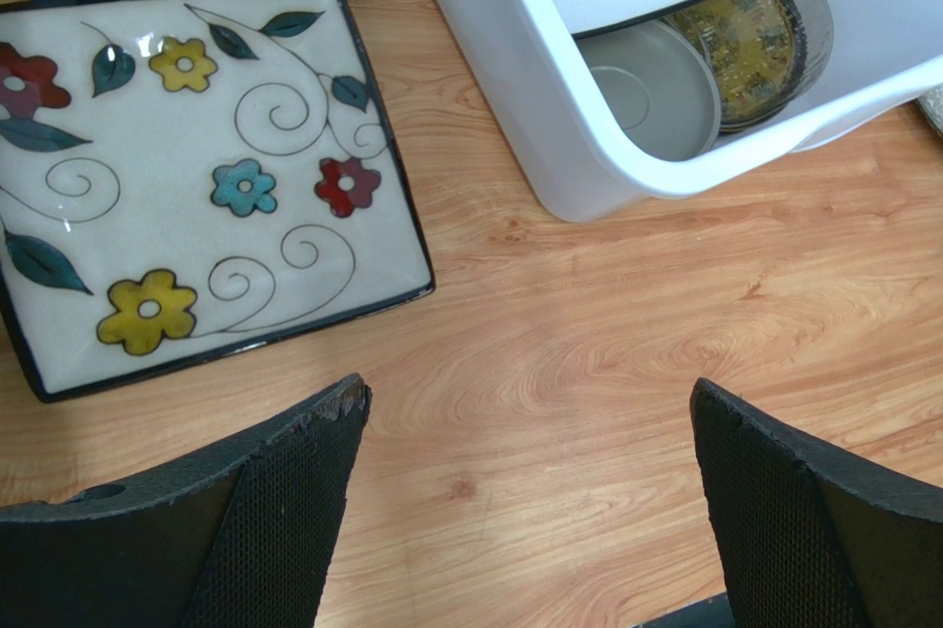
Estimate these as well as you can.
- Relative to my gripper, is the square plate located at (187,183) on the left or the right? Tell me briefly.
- The answer is left.
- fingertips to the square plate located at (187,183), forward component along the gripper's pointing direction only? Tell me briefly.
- 184 millimetres forward.
